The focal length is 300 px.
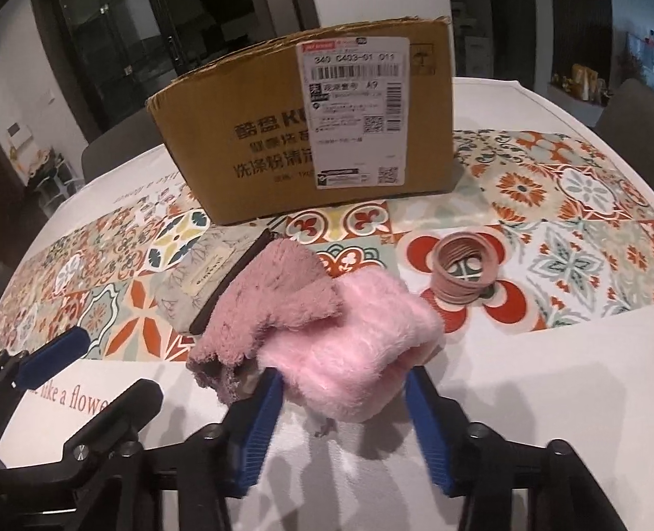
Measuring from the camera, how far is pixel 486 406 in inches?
5.05

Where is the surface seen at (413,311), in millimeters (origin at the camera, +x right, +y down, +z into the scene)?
(36, 19, 118)

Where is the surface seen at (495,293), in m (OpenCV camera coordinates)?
(0.109, 0.016, 0.172)

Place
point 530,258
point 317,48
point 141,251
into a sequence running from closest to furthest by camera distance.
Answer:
1. point 317,48
2. point 530,258
3. point 141,251

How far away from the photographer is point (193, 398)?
0.559 feet

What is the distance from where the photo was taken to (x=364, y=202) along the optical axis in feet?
0.850

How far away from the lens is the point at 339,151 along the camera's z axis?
220mm

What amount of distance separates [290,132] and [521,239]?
0.194 meters

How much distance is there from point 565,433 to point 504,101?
1.674ft

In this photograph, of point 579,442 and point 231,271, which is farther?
point 231,271

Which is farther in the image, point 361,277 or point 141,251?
point 141,251

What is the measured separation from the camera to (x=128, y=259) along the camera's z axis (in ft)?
1.003

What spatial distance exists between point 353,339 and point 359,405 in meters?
0.025

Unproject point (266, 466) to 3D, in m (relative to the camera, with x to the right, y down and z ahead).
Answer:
(-0.035, 0.108, 0.133)

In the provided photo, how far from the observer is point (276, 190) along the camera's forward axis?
0.819ft

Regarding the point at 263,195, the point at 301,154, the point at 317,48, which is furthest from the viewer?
the point at 263,195

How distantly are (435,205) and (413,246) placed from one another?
53 millimetres

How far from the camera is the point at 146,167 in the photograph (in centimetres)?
54.5

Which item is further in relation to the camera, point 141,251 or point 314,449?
point 141,251

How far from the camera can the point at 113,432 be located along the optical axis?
2.95 inches

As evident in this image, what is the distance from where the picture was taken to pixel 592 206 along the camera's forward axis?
0.202 metres

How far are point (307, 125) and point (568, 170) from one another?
11.24 inches

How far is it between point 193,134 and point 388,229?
175 mm
